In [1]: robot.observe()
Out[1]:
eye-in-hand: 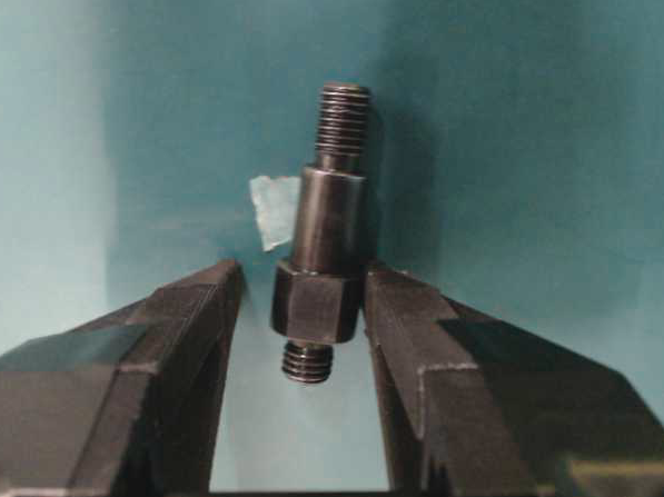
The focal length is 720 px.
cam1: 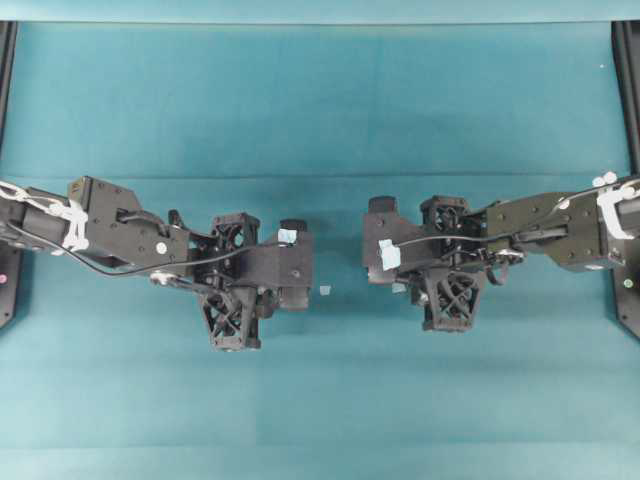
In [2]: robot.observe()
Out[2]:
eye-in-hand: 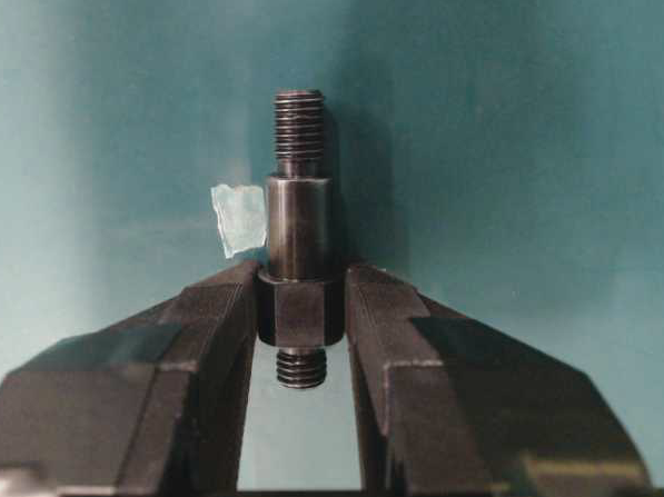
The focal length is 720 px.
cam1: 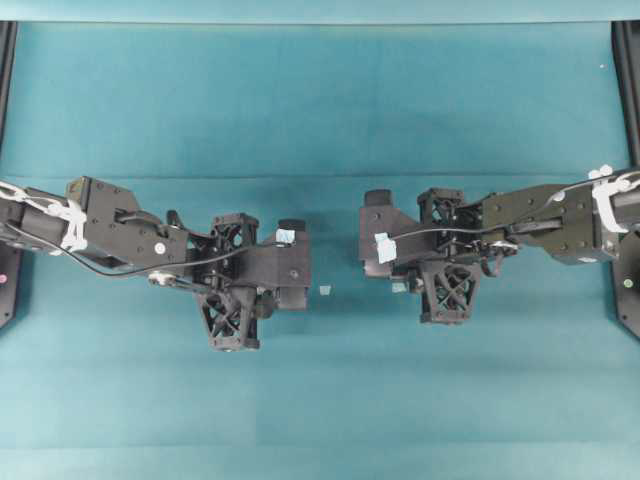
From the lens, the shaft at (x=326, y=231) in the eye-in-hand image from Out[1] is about 15.9 centimetres away.
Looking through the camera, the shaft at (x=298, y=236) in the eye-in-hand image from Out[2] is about 15.6 centimetres away.
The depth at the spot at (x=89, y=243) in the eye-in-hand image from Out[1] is 16.0 centimetres.
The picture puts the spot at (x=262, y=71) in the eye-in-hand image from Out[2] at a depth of 15.3 centimetres.
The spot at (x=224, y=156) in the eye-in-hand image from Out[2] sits 15.8 centimetres from the camera.
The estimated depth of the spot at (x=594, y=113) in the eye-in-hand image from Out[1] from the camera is 15.4 centimetres.
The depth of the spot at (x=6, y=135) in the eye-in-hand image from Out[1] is 15.1 centimetres.
